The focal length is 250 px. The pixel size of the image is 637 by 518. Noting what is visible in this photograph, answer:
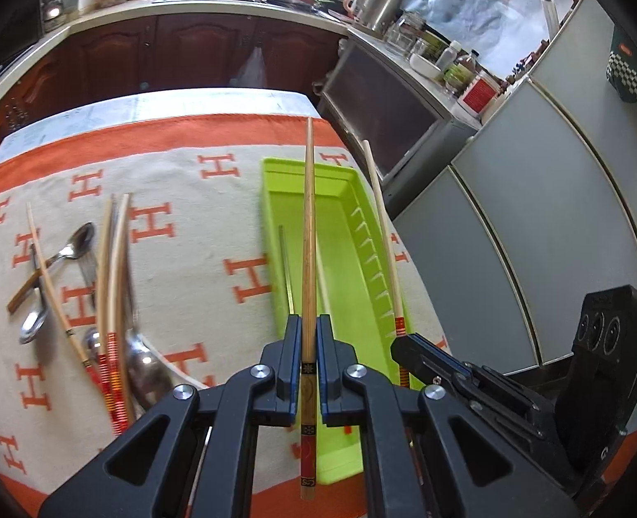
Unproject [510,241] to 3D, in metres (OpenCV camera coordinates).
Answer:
(0.435, -0.036, 0.451)

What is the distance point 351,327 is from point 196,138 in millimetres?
303

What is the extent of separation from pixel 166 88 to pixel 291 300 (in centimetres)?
98.6

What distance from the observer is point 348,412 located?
7.0 cm

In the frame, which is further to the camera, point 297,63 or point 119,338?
point 297,63

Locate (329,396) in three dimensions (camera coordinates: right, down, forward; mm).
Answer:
(4, 46, 77)

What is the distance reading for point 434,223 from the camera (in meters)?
0.640

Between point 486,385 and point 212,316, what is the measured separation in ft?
0.704

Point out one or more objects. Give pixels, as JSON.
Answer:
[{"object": "lime green tray", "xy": [362, 356]}, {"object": "brown wooden chopstick", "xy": [309, 224]}]

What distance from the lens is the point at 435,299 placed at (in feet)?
2.171

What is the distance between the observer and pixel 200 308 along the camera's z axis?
20.1 centimetres

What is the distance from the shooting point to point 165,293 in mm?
194

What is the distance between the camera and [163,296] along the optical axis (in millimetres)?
192

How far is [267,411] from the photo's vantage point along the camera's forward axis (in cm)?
6.8

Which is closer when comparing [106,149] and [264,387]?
[264,387]

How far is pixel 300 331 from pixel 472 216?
0.586 m

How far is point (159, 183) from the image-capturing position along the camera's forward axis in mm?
236

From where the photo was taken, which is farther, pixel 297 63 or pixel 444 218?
pixel 297 63
